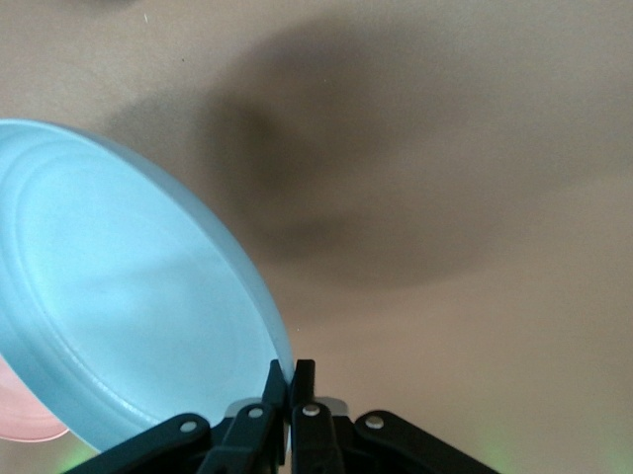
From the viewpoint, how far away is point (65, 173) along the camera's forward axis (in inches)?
6.37

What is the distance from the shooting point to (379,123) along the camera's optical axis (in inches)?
9.73

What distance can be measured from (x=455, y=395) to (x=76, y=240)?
35.7 centimetres

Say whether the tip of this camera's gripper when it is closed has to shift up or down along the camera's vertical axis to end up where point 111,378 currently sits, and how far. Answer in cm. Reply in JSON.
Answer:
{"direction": "down", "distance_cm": 2.2}

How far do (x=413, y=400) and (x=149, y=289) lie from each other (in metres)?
0.310

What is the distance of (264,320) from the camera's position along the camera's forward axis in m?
0.137

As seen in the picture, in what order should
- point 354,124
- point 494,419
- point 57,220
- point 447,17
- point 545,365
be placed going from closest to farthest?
1. point 57,220
2. point 447,17
3. point 354,124
4. point 545,365
5. point 494,419

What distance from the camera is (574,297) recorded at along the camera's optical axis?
29.6 centimetres

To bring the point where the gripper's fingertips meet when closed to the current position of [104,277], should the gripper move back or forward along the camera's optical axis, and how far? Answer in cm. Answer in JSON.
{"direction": "forward", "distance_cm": 2.9}

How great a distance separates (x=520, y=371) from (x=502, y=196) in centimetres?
18.6

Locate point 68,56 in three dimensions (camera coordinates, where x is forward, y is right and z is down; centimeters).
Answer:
(25.7, -16.9, -12.3)

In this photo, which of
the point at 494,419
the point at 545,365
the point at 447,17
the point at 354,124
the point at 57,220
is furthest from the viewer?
the point at 494,419

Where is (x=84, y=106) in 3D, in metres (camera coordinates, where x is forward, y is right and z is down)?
(0.275, -0.170, -0.096)

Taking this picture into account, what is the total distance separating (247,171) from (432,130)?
0.434 feet

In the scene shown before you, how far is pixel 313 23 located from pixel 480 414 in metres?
0.389

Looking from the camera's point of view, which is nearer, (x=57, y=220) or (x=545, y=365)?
(x=57, y=220)

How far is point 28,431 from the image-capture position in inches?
17.31

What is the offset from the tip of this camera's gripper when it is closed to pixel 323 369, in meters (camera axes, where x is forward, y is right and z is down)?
(0.228, 0.016, 0.075)

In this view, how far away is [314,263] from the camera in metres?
0.320

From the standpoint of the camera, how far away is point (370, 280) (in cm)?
32.0

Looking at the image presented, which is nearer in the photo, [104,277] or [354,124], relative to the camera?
[104,277]

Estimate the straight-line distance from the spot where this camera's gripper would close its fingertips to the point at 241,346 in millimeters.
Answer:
32

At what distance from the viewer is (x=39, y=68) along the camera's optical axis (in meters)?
0.265

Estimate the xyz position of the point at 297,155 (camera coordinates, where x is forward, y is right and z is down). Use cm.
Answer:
(26.9, -1.5, -5.8)

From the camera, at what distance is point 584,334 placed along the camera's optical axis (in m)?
0.314

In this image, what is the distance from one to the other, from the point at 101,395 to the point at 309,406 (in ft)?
0.546

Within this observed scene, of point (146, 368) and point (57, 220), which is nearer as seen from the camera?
point (57, 220)
